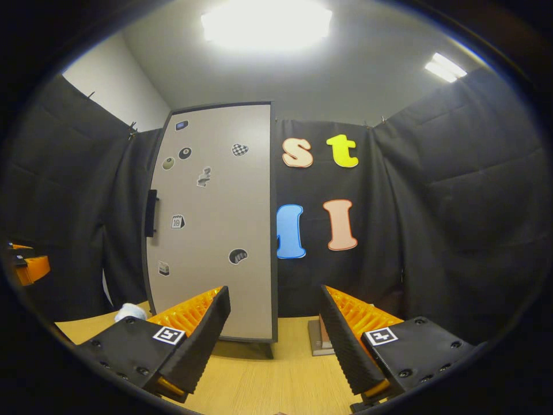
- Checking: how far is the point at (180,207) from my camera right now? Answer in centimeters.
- Depth: 43.0 cm.
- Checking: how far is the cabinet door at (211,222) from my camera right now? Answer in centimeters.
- Depth: 42.1 cm.
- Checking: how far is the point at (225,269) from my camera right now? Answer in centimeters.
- Depth: 39.6 cm.
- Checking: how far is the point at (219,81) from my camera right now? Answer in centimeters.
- Depth: 182.1 cm.
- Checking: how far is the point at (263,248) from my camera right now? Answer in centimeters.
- Depth: 40.5 cm.
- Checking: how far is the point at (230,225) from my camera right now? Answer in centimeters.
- Depth: 41.8 cm.
